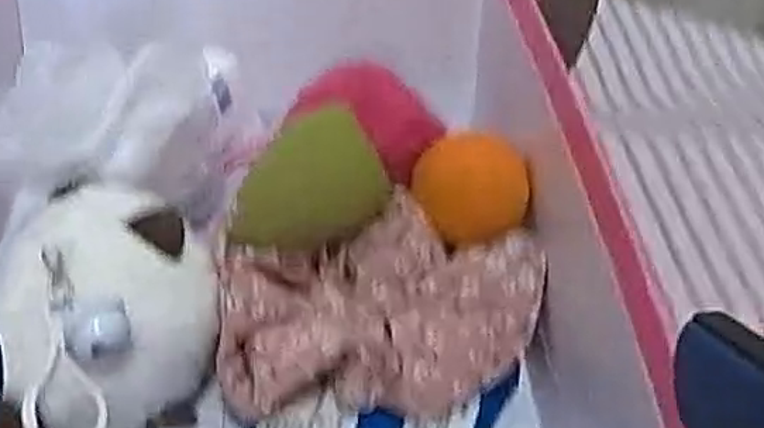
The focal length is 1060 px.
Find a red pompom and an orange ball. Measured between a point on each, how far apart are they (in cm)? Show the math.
Red pompom: at (367, 103), depth ~ 36.7 cm
Orange ball: at (472, 187), depth ~ 34.0 cm
Offset across the image ~ 4.3 cm
Depth offset = 36.7 - 34.0 = 2.7 cm
Total distance = sqrt(offset across the image**2 + depth offset**2) = sqrt(4.3**2 + 2.7**2) = 5.1 cm
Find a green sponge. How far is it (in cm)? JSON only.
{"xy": [310, 180], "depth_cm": 33.1}
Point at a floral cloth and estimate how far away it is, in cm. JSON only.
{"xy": [388, 314], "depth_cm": 31.7}
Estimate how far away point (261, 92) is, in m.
0.452
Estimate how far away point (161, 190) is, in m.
0.339
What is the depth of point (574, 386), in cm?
27.9
